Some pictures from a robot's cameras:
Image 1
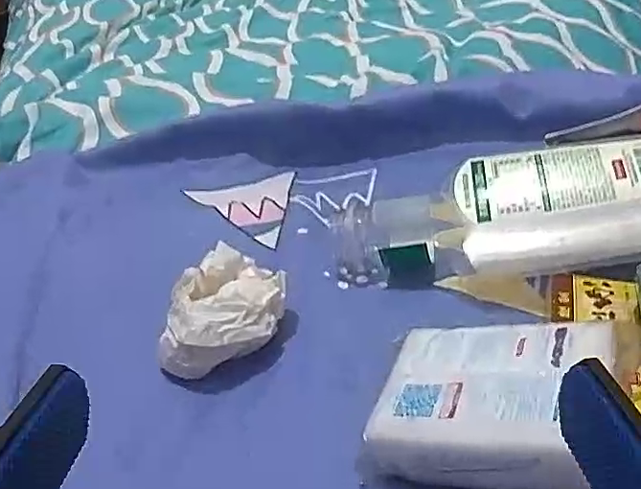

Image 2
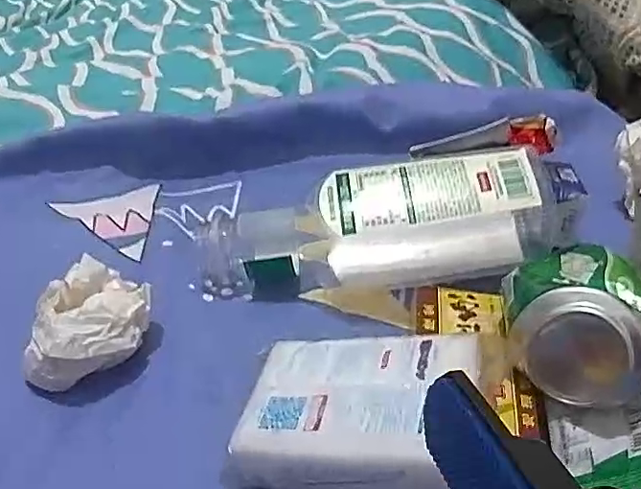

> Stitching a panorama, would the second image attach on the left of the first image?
no
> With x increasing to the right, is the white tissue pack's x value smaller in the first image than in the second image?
no
